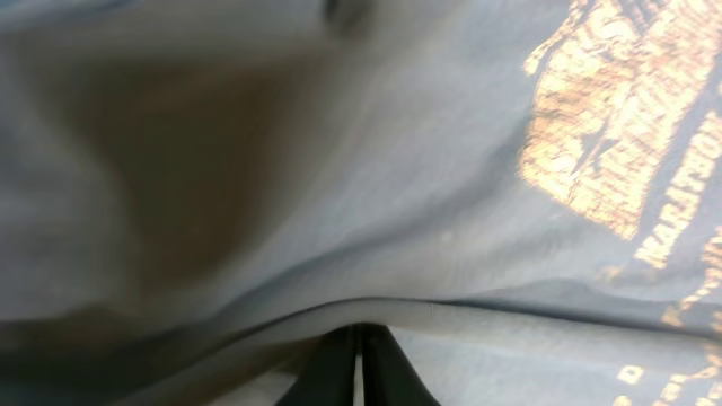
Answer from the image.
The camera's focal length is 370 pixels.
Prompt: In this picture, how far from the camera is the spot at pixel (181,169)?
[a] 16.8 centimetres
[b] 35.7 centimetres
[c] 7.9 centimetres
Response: [c] 7.9 centimetres

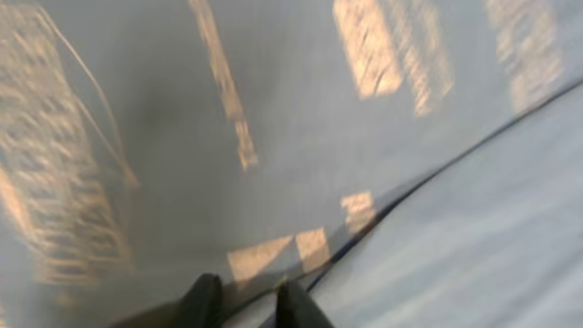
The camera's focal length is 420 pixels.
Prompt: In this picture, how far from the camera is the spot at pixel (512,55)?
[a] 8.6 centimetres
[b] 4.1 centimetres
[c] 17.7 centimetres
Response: [c] 17.7 centimetres

